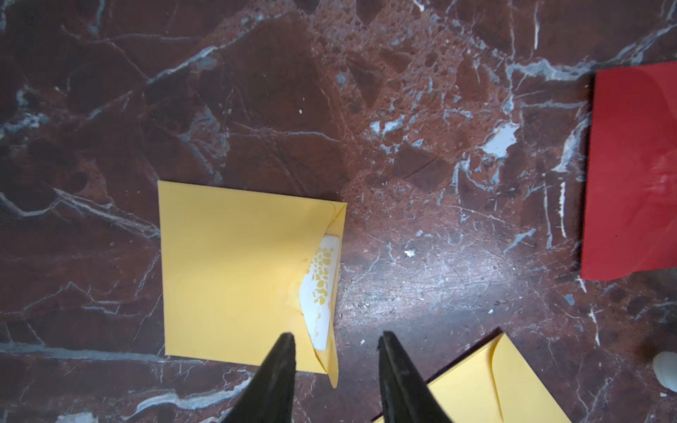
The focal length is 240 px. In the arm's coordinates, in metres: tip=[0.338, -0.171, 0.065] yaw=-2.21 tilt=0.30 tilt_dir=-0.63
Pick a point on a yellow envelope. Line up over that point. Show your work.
Yellow envelope: at (238, 274)
Where the gripper would land: (337, 282)
Offset right in the image ~ -0.062 m
Offset up in the image ~ 0.003 m
Image right, in the arm's axes = (cos(yaw), sin(yaw)) = (cos(-2.21), sin(-2.21)) = (-0.597, -0.803)
Image up, in the arm's axes = (-sin(yaw), cos(yaw)) = (0.803, -0.597)
Move = offset right * image right + offset up * image up = -0.062 * (-0.597, -0.803) + 0.003 * (0.803, -0.597) = (0.039, 0.048) m
Goal = tip + move = (0.338, -0.171) + (0.039, 0.048) = (0.377, -0.123) m
Distance to move = sqrt(0.039**2 + 0.048**2) = 0.062 m
Already lined up (within 0.02 m)? 0.062 >= 0.02, so no
